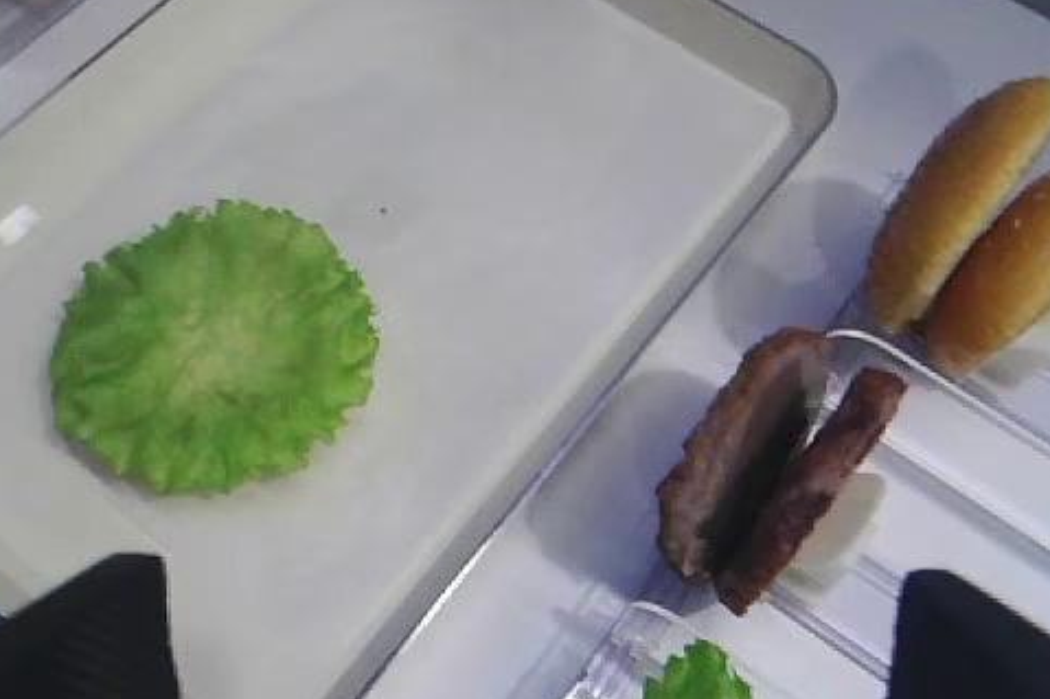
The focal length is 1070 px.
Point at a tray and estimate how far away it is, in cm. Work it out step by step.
Location: (525, 123)
Edge pixels: (82, 77), (549, 457)
Apparent span = √((549 − 82)² + (457 − 77)²) = 602 px
Actual span ≈ 24.5 cm
Distance = focal length × actual span ÷ apparent span = 1070 × 24.5 ÷ 602 = 43.5 cm
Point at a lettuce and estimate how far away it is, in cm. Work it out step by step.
Location: (218, 342)
Edge pixels: (54, 400), (369, 298)
Apparent span = √((369 − 54)² + (400 − 298)²) = 331 px
Actual span ≈ 11.5 cm
Distance = focal length × actual span ÷ apparent span = 1070 × 11.5 ÷ 331 = 37.2 cm
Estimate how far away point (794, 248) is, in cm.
43.9
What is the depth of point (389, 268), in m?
0.424
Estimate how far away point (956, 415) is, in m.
0.412
